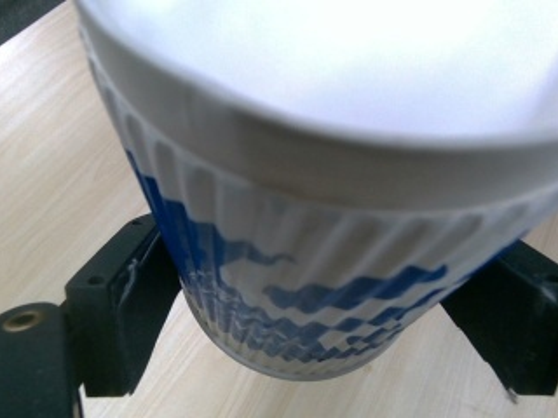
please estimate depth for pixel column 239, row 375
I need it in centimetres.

27.0 centimetres.

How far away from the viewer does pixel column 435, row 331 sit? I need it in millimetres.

301 millimetres.

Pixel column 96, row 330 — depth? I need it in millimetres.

67 millimetres.

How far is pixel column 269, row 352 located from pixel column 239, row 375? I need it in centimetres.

21.2 centimetres.

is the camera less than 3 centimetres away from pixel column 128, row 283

No.

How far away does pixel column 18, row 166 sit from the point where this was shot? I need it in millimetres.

318 millimetres.

